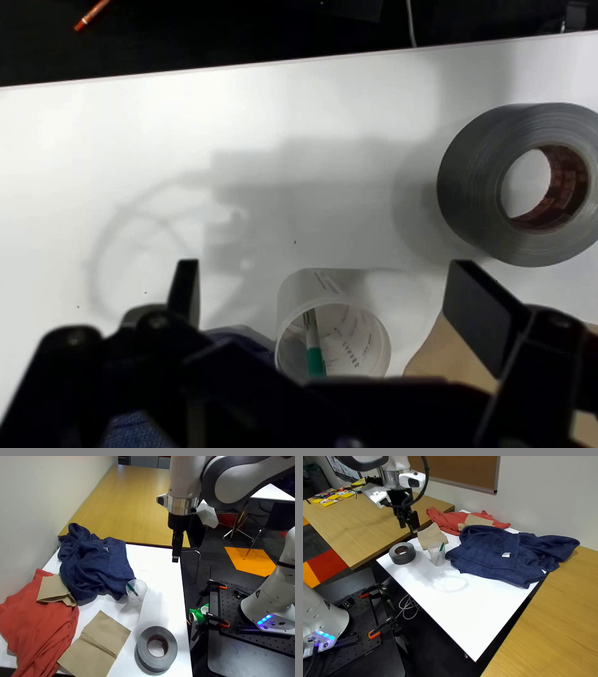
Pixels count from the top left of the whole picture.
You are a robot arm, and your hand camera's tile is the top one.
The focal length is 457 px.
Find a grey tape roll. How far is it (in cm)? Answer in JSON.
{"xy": [475, 187], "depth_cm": 38.7}
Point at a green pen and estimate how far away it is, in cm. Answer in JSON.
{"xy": [312, 344], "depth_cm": 41.5}
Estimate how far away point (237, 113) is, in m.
0.423
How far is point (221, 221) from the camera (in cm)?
44.7
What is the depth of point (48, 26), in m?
1.082
